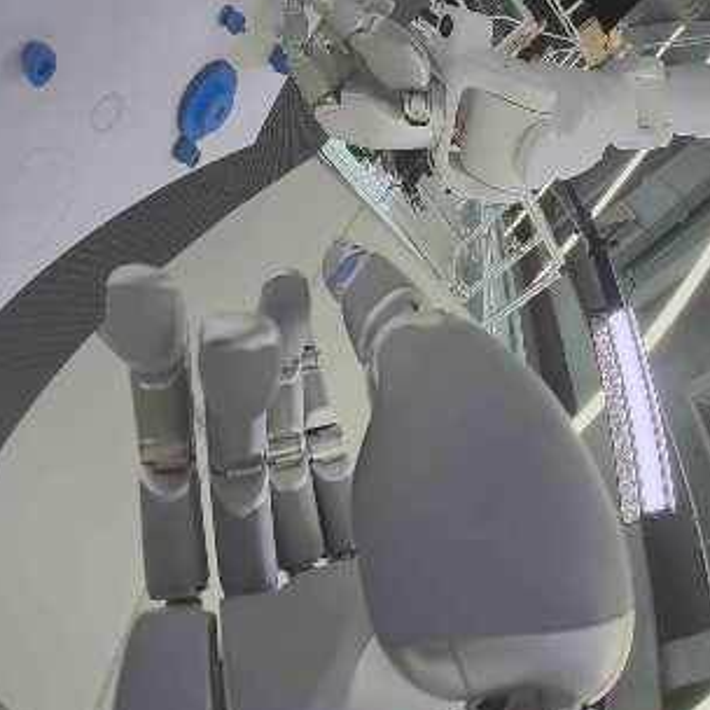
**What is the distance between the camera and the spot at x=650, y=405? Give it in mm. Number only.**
448

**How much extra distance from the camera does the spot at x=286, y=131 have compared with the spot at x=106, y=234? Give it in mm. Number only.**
251

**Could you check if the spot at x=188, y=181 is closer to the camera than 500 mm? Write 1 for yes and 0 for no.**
1

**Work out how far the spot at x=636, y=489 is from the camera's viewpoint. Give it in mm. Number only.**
427

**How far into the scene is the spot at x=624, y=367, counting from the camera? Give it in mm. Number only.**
508

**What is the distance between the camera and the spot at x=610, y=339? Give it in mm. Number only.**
546

